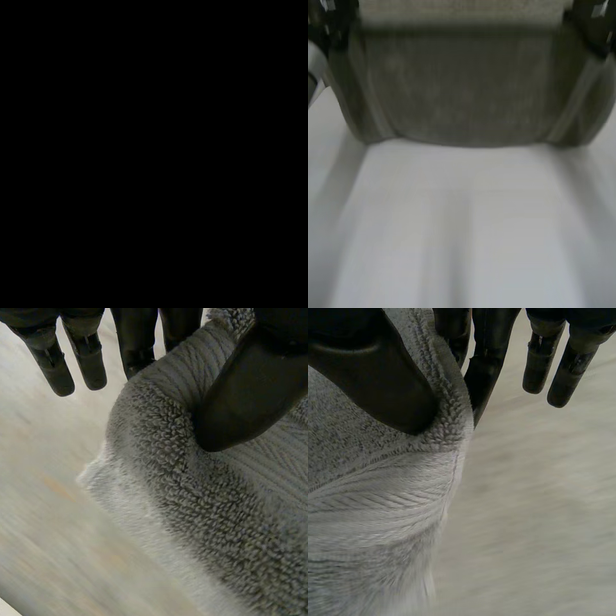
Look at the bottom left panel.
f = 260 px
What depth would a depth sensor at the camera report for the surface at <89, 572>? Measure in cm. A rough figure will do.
51cm.
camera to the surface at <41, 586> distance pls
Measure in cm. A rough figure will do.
51cm.
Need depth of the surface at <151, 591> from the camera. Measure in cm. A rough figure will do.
50cm.
